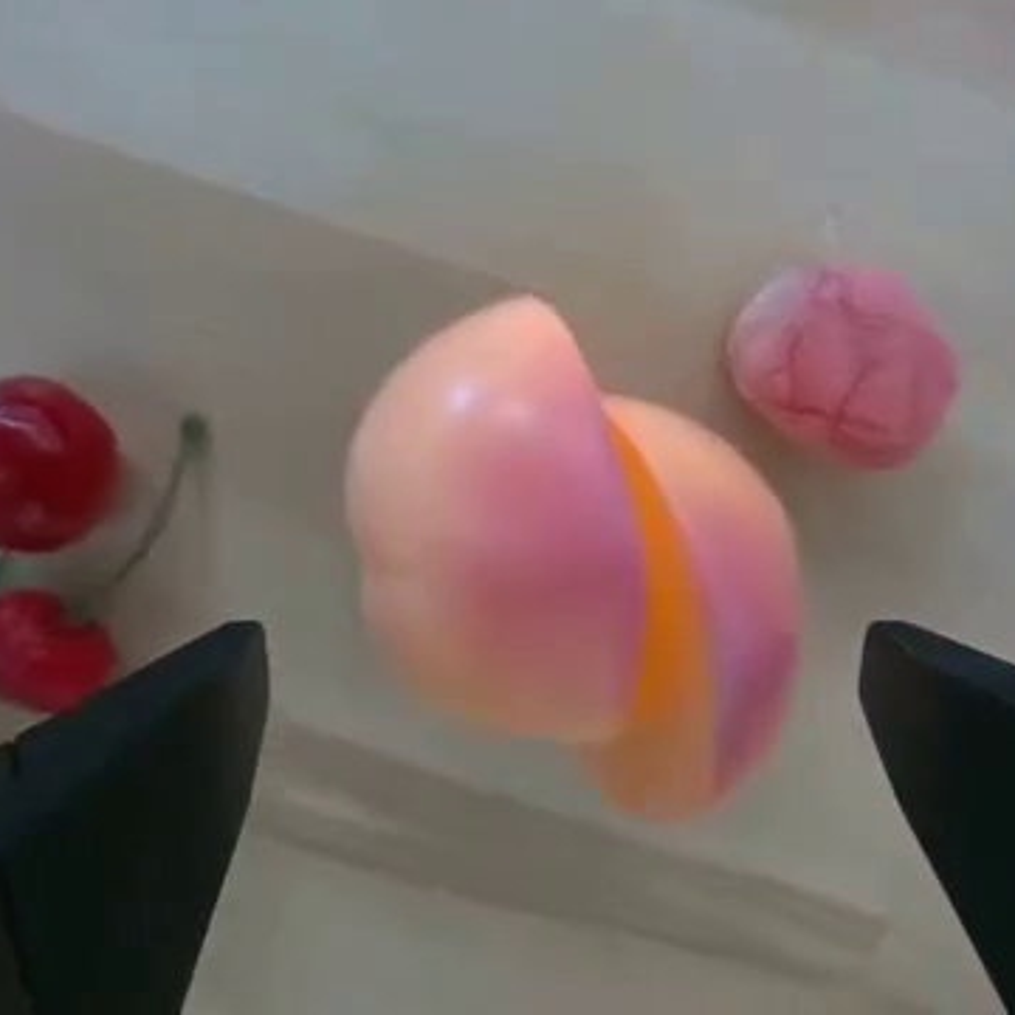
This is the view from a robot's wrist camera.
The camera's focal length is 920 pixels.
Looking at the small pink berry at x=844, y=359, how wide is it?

around 29 millimetres

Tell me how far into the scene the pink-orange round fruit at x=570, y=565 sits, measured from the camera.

around 102 millimetres

